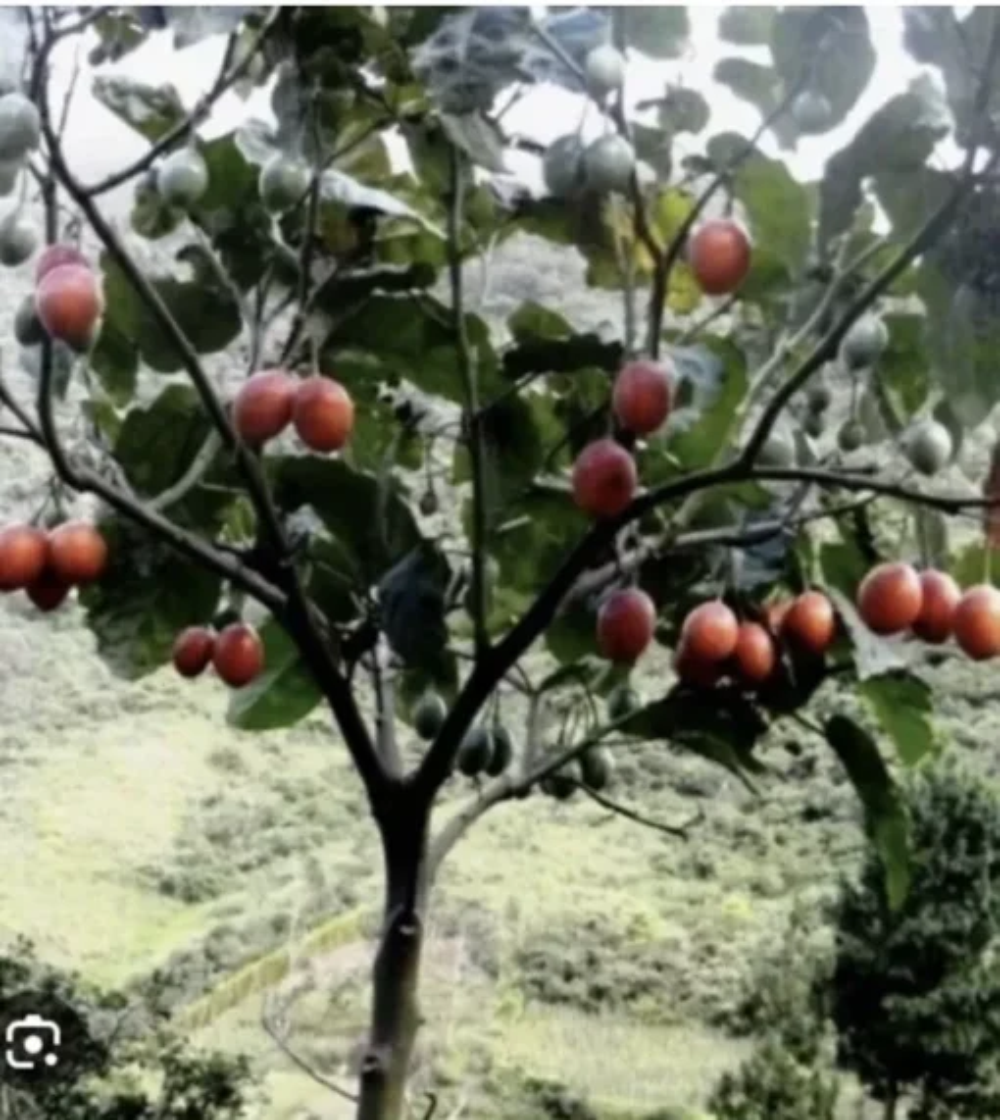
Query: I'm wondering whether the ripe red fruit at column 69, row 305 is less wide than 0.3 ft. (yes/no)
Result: Yes.
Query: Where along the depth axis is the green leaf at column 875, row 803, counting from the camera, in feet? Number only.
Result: 8.3
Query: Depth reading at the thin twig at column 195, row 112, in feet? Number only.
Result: 6.7
